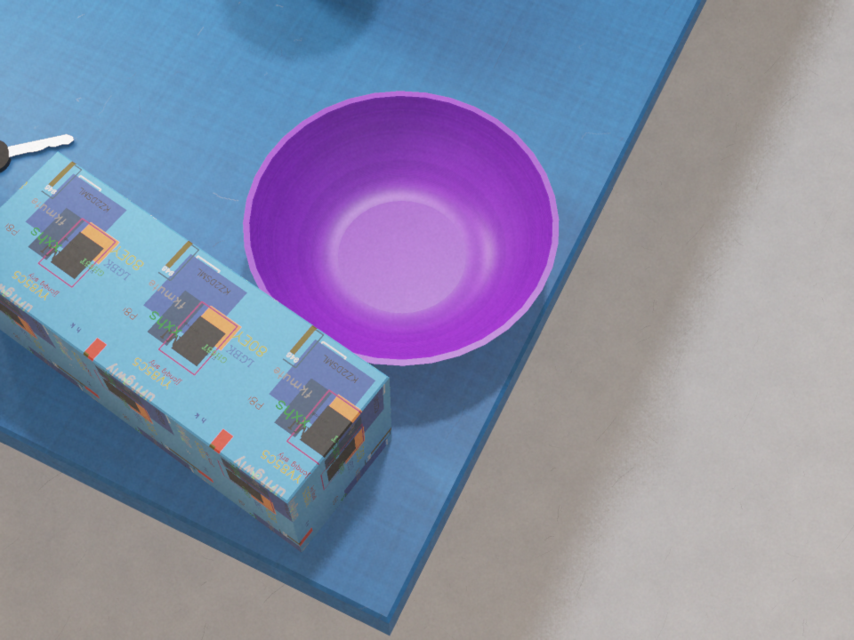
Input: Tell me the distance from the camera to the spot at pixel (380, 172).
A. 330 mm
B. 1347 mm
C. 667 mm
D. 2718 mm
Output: C
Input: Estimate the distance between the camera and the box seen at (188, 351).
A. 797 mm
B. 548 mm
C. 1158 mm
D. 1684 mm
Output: B
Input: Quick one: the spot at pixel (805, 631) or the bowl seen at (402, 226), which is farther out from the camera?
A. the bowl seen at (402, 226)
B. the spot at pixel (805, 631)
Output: B
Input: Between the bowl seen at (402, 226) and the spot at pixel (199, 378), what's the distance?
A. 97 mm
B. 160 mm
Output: B
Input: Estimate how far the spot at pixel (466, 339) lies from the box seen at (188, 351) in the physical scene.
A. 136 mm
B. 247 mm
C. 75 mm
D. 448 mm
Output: A
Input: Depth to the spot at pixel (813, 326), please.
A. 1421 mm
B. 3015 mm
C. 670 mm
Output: A
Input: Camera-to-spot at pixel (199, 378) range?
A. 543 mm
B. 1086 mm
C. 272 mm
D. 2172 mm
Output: A
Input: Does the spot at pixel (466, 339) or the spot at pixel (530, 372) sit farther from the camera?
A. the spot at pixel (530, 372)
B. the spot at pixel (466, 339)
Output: A
